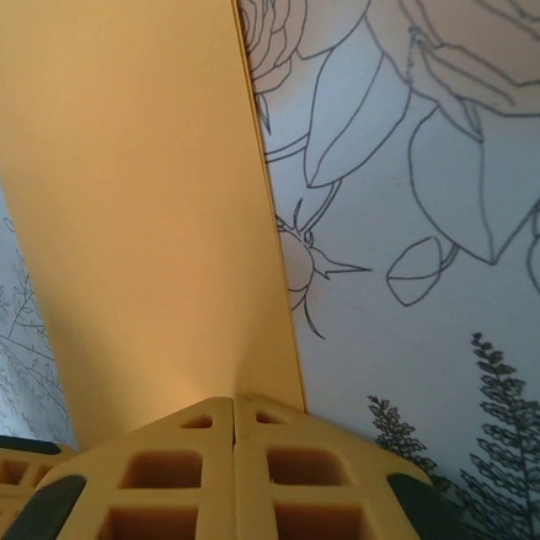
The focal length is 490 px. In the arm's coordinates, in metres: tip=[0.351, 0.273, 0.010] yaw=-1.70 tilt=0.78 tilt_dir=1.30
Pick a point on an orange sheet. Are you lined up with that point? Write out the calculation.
Orange sheet: at (105, 63)
Spot straight below the gripper: (240, 418)
Offset right in the picture ≈ -0.033 m
Offset up in the picture ≈ 0.064 m
Picture right, in the arm's axes = (cos(yaw), sin(yaw)) = (cos(-1.70), sin(-1.70)) = (-0.129, -0.992)
Picture up, in the arm's axes = (-sin(yaw), cos(yaw)) = (0.992, -0.129)
Move = offset right × picture right + offset up × picture up = -0.033 × (-0.129, -0.992) + 0.064 × (0.992, -0.129) = (0.068, 0.024) m
New position = tip + move = (0.351, 0.273) + (0.068, 0.024) = (0.419, 0.297) m
Length of the move = √(0.068² + 0.024²) = 0.072 m
Lined up (within 0.02 m)? 0.072 ≥ 0.02, so no
